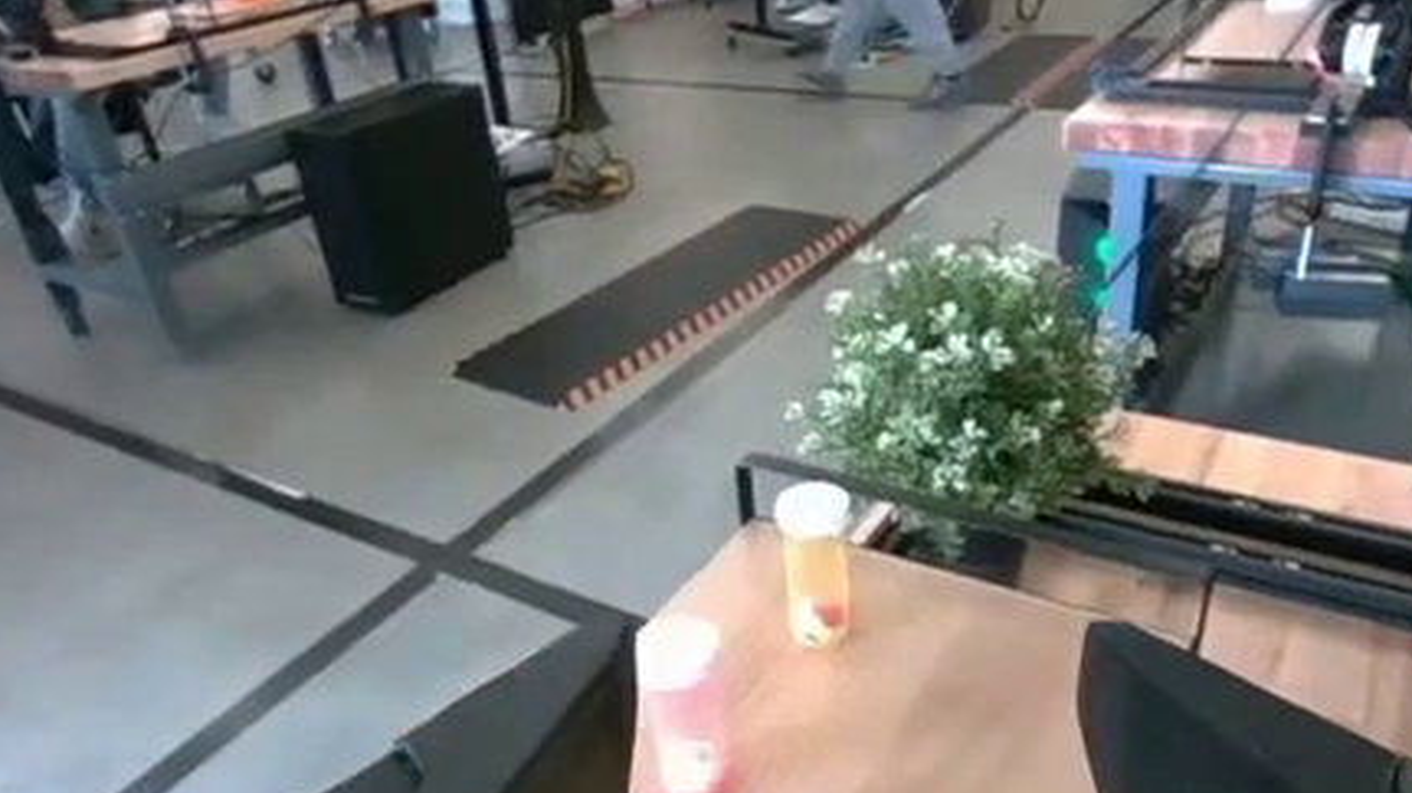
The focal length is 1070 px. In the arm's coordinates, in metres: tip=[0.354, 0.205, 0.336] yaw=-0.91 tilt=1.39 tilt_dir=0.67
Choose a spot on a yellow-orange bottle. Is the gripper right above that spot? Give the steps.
Yellow-orange bottle: at (810, 565)
Spot straight below the gripper: below the picture
Offset right in the picture ≈ -0.013 m
Offset up in the picture ≈ 0.242 m
Picture right, in the arm's axes = (cos(yaw), sin(yaw)) = (cos(-0.91), sin(-0.91)) = (0.614, -0.790)
Picture up, in the arm's axes = (-sin(yaw), cos(yaw)) = (0.790, 0.614)
Move = offset right × picture right + offset up × picture up = -0.013 × (0.614, -0.790) + 0.242 × (0.790, 0.614) = (0.183, 0.159) m
Goal = tip + move = (0.354, 0.205) + (0.183, 0.159) = (0.537, 0.364) m
Length of the move = √(0.183² + 0.159²) = 0.242 m
Lined up (within 0.02 m)? 0.242 ≥ 0.02, so no
